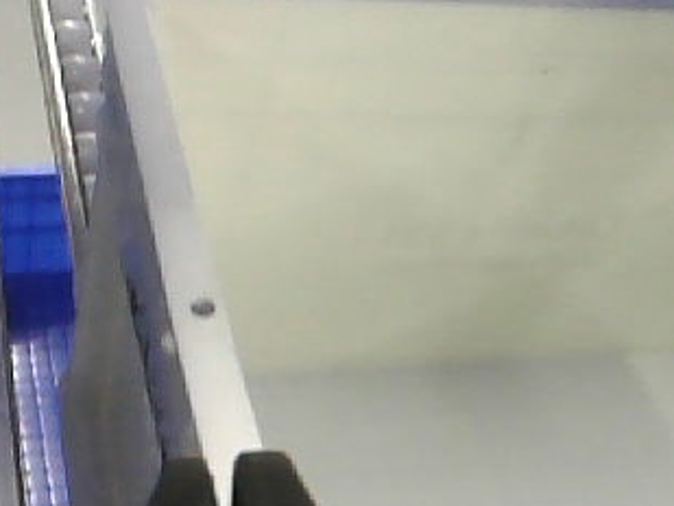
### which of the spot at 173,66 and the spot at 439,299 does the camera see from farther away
the spot at 439,299

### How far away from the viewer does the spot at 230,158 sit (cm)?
41.1 cm

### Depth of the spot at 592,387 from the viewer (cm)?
57.6 cm

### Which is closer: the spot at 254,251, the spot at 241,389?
the spot at 241,389

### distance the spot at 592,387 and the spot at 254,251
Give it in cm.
21.9 cm

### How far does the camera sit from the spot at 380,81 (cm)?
40.7 cm

